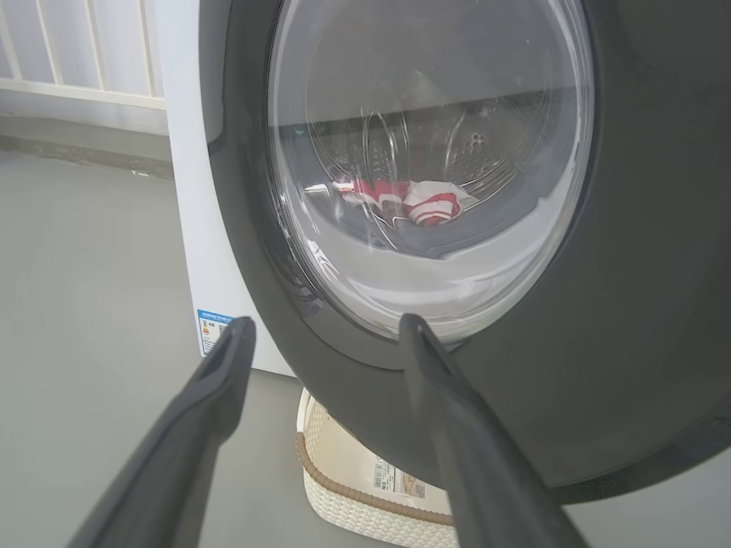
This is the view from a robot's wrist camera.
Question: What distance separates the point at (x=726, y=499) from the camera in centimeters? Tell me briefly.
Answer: Roughly 61.0 cm.

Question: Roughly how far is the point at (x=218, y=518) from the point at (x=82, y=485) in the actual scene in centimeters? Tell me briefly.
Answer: Best guess: 19.8 cm.

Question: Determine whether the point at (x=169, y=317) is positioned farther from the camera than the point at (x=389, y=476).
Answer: yep

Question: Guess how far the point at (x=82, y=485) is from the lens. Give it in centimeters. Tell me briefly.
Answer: Looks like 44.7 cm.

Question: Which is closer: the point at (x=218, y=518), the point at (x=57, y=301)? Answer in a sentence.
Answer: The closer one is the point at (x=218, y=518).

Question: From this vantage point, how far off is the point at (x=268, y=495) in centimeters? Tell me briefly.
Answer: About 48.9 cm.

